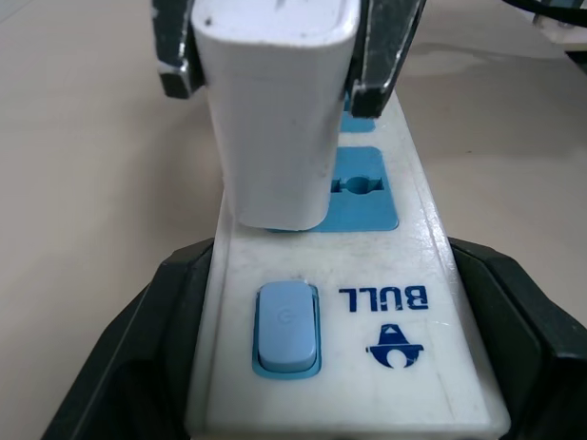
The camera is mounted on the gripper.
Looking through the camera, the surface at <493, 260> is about 78 millimetres away.
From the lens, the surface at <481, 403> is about 66 millimetres away.
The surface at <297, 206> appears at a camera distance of 79 millimetres.
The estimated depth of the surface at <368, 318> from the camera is 76 millimetres.
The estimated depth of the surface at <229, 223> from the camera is 94 millimetres.
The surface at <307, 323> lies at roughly 72 millimetres from the camera.
